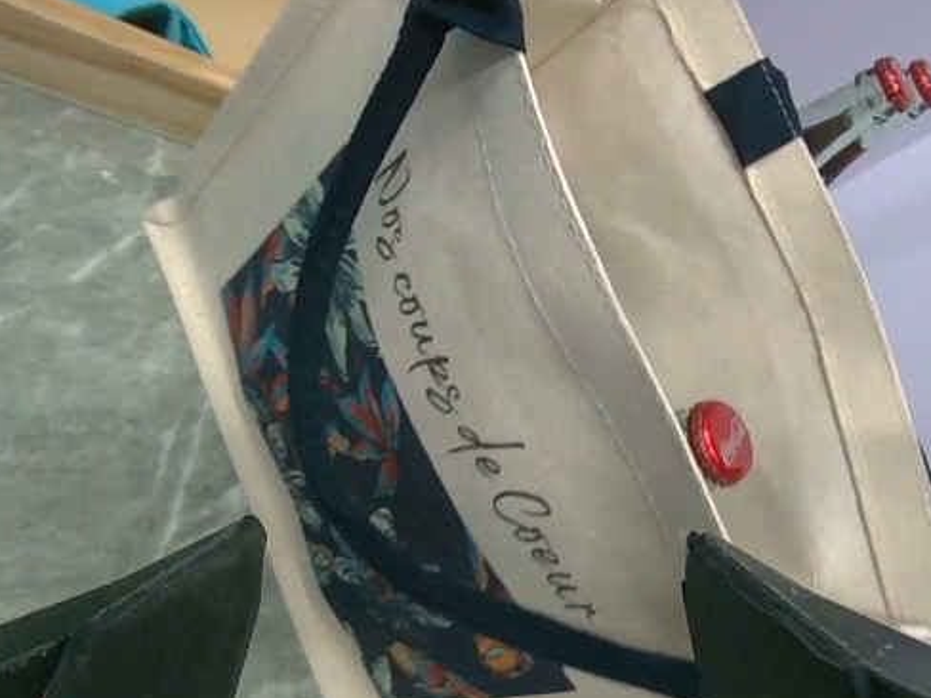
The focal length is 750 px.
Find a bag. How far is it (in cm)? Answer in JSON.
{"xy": [462, 254], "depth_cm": 22.2}
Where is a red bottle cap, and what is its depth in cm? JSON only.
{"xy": [930, 92], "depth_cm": 41.0}
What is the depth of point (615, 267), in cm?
38.8
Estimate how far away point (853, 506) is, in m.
0.32
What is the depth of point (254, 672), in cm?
36.2
